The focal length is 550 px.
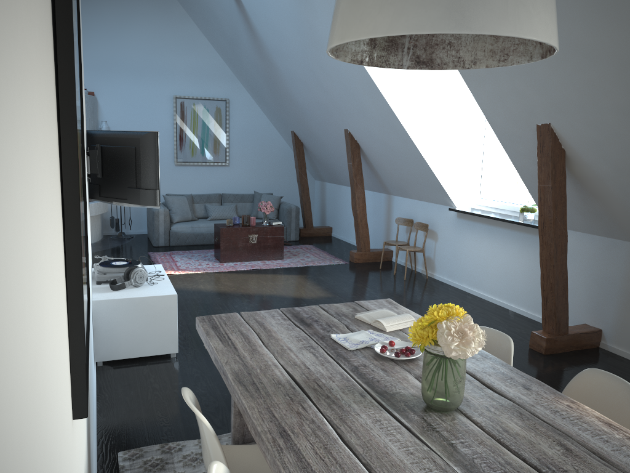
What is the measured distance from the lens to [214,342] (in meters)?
2.42

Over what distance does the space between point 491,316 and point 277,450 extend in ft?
14.2

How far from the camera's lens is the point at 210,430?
5.80ft

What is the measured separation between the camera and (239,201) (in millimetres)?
9529

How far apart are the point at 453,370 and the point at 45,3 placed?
4.99 ft

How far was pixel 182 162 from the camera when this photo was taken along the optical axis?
966cm

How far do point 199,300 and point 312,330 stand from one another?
3380mm

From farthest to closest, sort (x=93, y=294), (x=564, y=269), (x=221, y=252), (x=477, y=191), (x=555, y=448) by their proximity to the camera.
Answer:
(x=221, y=252) → (x=477, y=191) → (x=564, y=269) → (x=93, y=294) → (x=555, y=448)

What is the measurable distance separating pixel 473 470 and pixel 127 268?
11.2ft

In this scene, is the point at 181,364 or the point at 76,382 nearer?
the point at 76,382

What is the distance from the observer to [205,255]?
8009mm

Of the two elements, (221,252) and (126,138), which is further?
(221,252)

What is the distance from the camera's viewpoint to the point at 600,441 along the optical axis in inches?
66.5

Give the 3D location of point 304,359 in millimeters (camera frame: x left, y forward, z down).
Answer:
(45, 2261, 511)

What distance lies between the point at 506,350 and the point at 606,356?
251 centimetres

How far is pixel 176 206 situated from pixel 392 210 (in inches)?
137

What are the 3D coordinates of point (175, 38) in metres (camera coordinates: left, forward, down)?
(2.38, 9.31, -3.38)

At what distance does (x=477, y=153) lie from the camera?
644 cm

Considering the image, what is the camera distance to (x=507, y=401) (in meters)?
1.94

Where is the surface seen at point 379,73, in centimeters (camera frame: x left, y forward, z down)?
(-70, 586, -175)

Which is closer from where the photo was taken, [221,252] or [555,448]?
[555,448]

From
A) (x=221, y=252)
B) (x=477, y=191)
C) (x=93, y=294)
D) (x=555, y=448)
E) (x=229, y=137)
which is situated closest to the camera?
(x=555, y=448)

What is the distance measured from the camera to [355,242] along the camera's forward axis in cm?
913
